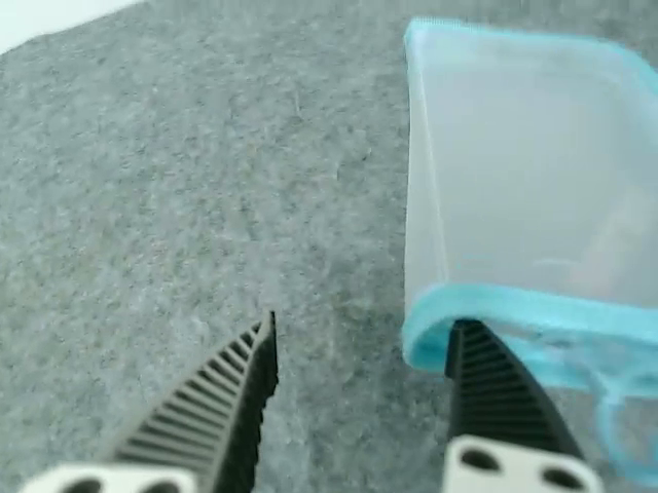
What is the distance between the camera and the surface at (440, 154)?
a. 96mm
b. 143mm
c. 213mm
c
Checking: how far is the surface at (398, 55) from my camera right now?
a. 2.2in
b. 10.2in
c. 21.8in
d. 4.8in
b
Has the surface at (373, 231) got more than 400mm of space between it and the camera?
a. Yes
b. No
b
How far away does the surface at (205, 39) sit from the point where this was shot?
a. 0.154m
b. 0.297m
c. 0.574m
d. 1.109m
b
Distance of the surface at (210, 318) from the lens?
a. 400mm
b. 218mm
b
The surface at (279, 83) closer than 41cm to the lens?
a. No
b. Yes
b
